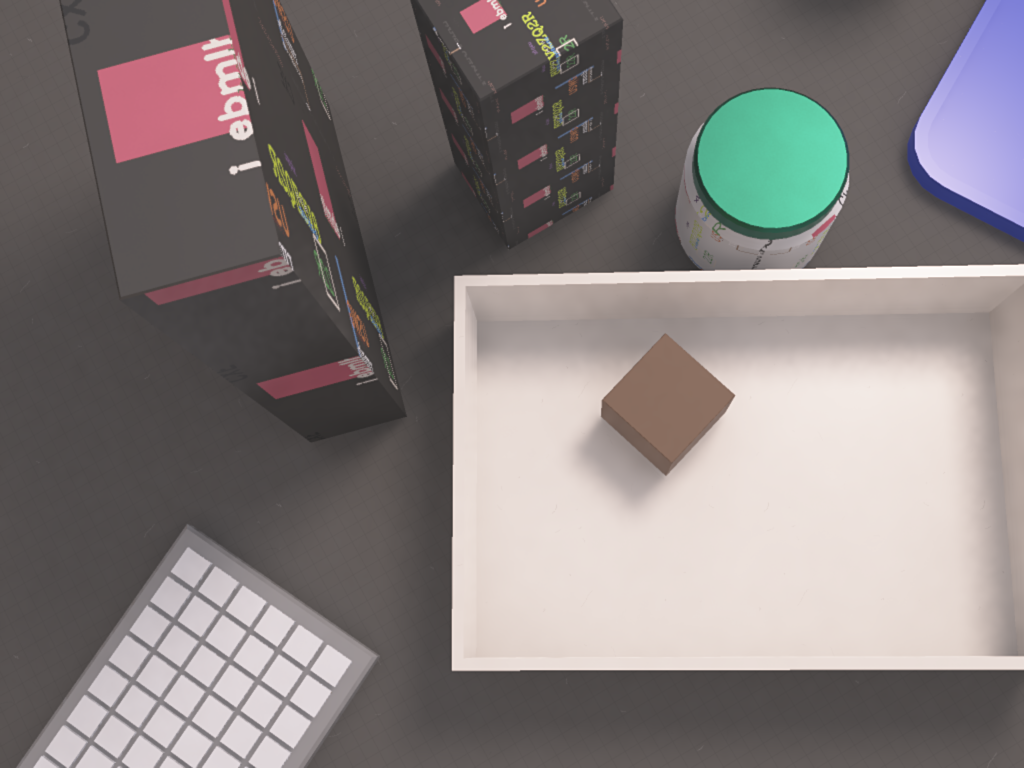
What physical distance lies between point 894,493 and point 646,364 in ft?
0.518

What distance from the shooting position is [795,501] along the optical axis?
688mm

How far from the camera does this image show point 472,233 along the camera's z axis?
0.734 metres

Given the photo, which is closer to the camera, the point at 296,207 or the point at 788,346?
the point at 296,207

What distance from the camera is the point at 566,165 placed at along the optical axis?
0.656 meters

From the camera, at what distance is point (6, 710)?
692mm

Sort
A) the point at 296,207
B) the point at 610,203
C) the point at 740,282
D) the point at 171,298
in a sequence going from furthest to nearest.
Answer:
1. the point at 610,203
2. the point at 740,282
3. the point at 296,207
4. the point at 171,298

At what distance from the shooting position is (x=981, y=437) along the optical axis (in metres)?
0.689

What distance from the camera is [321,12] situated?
30.27 inches

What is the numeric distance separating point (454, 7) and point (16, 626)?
1.389ft

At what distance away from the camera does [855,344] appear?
2.308 ft

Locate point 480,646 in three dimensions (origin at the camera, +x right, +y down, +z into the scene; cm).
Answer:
(-1.7, 14.3, 68.1)

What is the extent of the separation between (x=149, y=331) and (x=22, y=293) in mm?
82

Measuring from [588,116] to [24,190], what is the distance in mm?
362

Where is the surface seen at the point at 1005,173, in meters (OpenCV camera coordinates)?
(0.284, -0.121, 0.719)

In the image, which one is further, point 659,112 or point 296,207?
point 659,112

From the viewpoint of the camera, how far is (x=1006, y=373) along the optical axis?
26.60 inches
